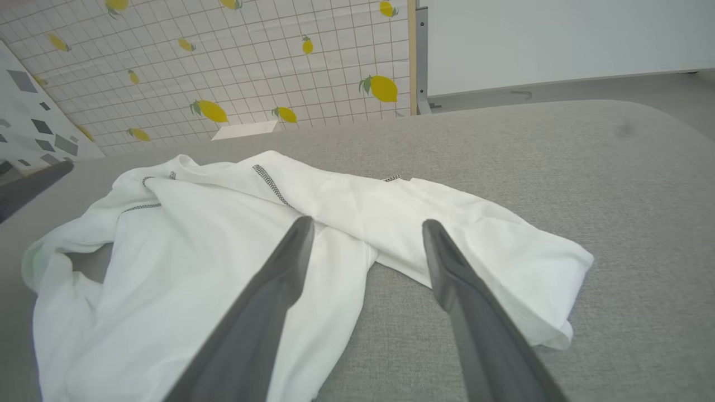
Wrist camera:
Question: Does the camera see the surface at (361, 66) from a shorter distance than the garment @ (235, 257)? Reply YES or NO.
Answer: NO.

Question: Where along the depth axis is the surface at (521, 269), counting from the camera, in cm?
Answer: 18.6 cm, roughly.

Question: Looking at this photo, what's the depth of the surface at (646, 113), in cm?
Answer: 34.8 cm, roughly.

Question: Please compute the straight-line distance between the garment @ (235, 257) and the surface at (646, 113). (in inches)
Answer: approx 20.7 in

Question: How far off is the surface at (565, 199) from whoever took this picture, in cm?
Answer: Roughly 24.9 cm from the viewpoint.

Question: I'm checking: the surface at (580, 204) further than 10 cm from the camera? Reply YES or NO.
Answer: YES.

